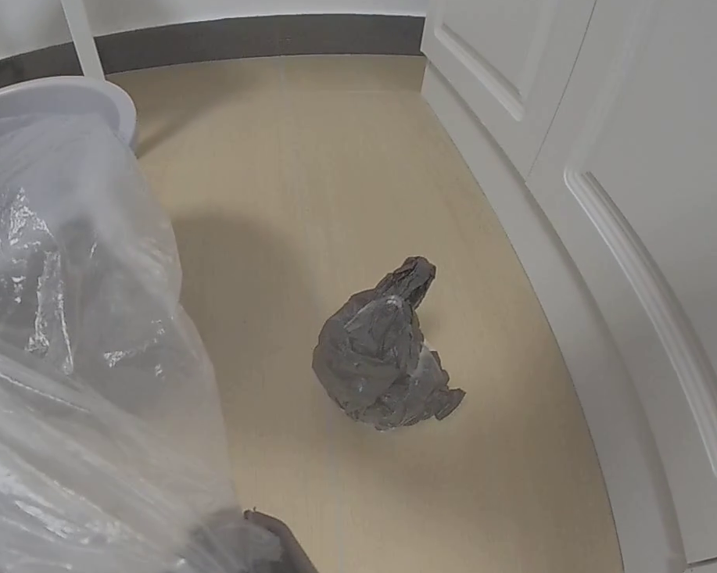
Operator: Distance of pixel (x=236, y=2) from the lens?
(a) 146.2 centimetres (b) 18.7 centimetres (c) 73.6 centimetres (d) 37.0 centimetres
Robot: (c)
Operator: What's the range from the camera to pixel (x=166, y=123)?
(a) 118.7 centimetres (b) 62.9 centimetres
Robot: (b)
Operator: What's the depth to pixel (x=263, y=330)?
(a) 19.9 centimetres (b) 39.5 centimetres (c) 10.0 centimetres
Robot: (b)
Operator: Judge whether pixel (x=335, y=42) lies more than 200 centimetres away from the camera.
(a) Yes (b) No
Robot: (b)
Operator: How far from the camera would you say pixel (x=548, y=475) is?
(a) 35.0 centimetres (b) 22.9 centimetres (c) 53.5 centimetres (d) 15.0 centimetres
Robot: (a)
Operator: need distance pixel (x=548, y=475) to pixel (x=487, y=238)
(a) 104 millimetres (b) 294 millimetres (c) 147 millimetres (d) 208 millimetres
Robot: (b)
